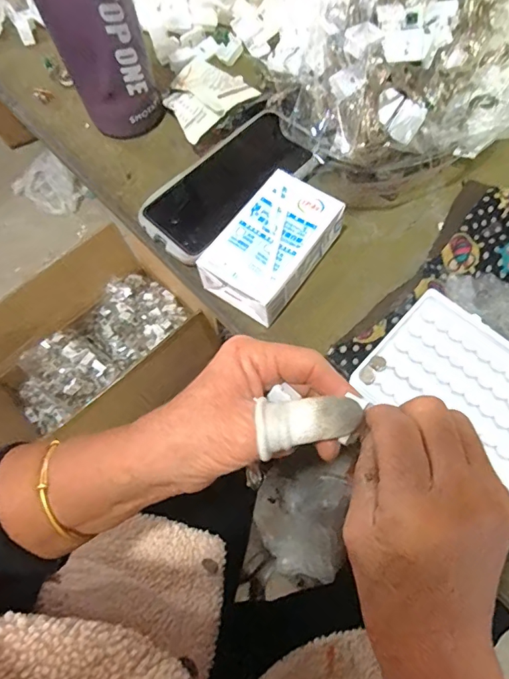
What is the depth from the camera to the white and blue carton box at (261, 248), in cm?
36.7
